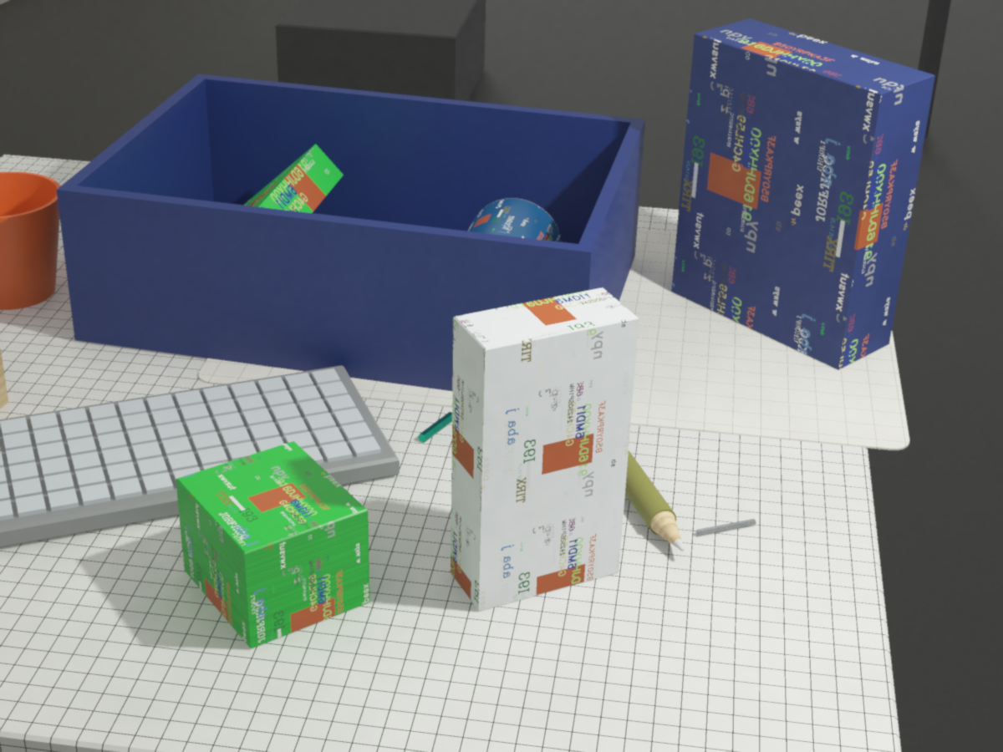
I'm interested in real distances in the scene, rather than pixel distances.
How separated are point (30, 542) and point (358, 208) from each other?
0.491m

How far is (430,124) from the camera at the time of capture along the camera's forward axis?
127.7cm

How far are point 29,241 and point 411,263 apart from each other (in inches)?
12.27

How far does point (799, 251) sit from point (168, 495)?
48.6 cm

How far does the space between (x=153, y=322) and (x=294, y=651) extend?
1.186ft

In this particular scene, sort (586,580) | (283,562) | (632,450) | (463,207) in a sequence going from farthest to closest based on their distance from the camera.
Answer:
(463,207) → (632,450) → (586,580) → (283,562)

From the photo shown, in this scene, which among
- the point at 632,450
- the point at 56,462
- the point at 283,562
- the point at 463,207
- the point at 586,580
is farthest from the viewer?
the point at 463,207

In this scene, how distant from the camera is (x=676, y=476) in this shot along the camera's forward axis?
1014 millimetres

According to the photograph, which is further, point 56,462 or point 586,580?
point 56,462

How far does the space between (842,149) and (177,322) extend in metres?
0.485

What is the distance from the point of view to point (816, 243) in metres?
1.118

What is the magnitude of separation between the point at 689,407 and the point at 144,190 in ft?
1.503

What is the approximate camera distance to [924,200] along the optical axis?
3399 mm

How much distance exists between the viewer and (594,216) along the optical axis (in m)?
1.074

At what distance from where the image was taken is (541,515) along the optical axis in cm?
87.2

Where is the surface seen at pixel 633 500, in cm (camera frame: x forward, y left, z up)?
(97.0, -8.3, -7.7)

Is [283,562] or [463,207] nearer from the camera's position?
[283,562]

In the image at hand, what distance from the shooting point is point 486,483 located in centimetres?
84.4

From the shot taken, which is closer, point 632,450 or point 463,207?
point 632,450

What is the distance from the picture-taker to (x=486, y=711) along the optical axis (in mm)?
814

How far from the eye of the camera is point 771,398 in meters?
1.103

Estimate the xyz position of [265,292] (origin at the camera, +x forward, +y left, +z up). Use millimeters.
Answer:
(1094, 166, 59)

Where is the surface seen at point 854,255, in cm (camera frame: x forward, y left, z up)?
(109.5, -24.8, 8.5)
